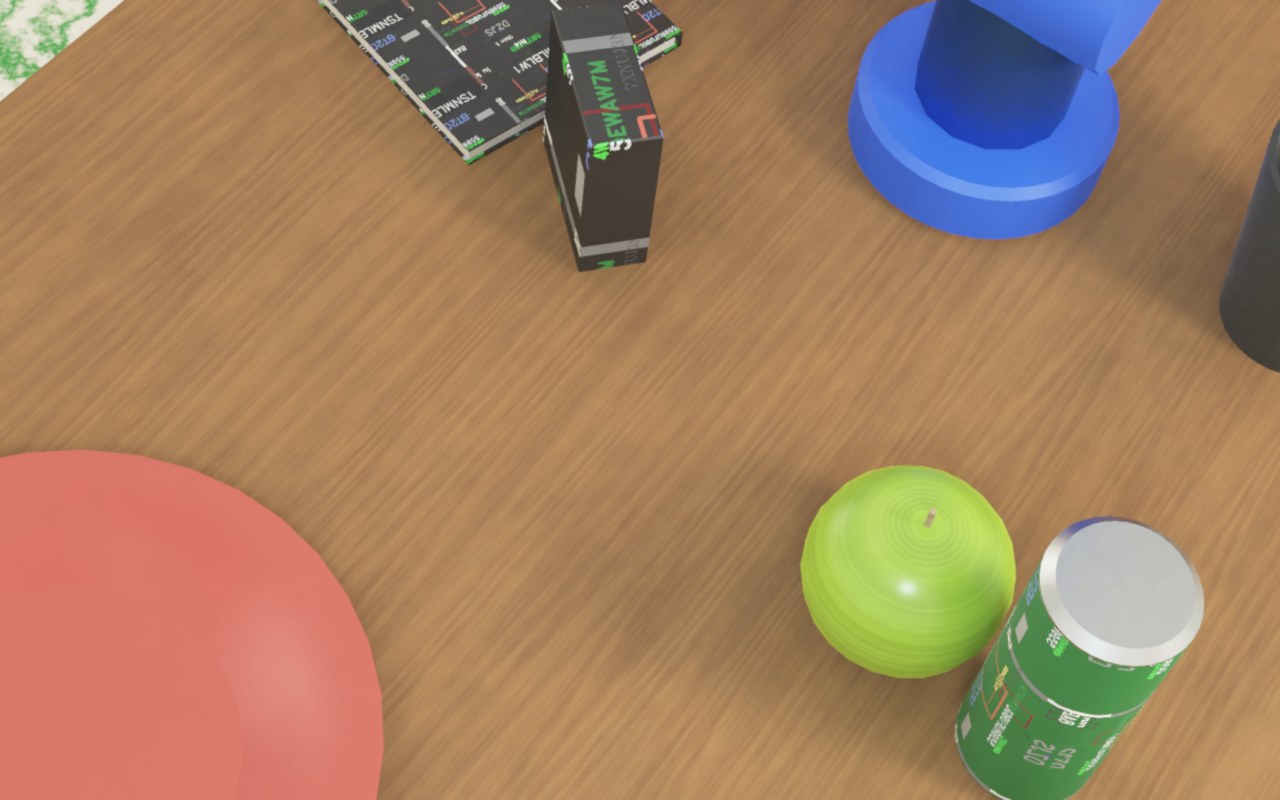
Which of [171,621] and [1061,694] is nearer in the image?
[1061,694]

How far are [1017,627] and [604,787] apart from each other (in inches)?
6.51

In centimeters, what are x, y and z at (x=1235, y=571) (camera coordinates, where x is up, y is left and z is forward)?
(-6.8, -23.6, 79.0)

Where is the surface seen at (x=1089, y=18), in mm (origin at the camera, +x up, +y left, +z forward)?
(143, -168, 745)

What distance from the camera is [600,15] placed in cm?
80.5

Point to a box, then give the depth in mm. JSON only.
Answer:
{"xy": [601, 136], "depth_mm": 772}

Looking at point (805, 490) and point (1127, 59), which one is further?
point (1127, 59)

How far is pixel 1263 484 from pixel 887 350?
0.16 meters

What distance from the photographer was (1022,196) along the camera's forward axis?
0.84 m

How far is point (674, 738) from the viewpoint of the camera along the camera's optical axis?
0.73 m

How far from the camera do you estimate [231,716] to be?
71.9cm

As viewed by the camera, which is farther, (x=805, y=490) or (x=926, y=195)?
(x=926, y=195)

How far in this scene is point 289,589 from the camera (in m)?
0.74

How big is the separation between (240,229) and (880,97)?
0.916 ft

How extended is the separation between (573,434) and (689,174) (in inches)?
5.66

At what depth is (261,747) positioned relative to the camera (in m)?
0.71

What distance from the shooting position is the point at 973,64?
32.00 inches

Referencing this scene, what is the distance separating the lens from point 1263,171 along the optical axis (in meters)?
0.78
